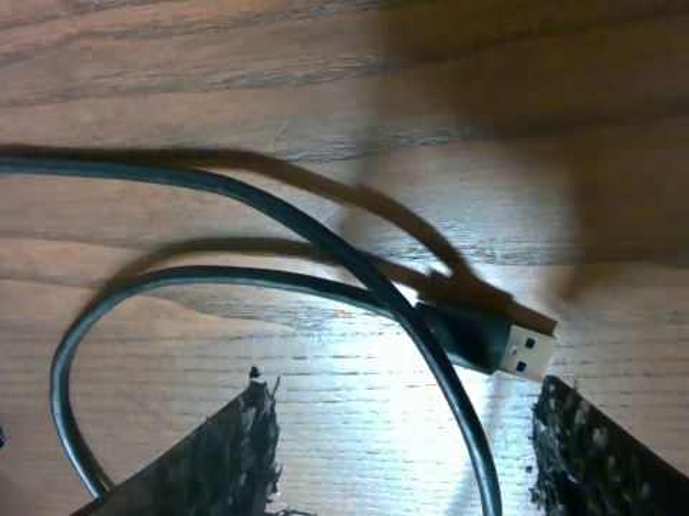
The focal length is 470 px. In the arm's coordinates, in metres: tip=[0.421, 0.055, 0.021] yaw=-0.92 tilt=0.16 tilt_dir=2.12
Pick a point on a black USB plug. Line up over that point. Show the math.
Black USB plug: pixel (490, 346)
Going straight down, the gripper lands at: (416, 341)
Error right in the picture ~ 0.019 m
Error up in the picture ~ 0.005 m
Picture right, in the arm's axes = (cos(yaw), sin(yaw)) = (cos(-0.92), sin(-0.92)) = (0.606, -0.796)
Picture up, in the arm's axes = (-sin(yaw), cos(yaw)) = (0.796, 0.606)
Move = error right * picture right + error up * picture up = 0.019 * (0.606, -0.796) + 0.005 * (0.796, 0.606) = (0.015, -0.012) m
New position = tip + move = (0.421, 0.055) + (0.015, -0.012) = (0.436, 0.043) m
Length of the move = sqrt(0.015**2 + (-0.012)**2) = 0.019 m
Lined up before the move (within 0.02 m)? 0.019 < 0.02, so yes
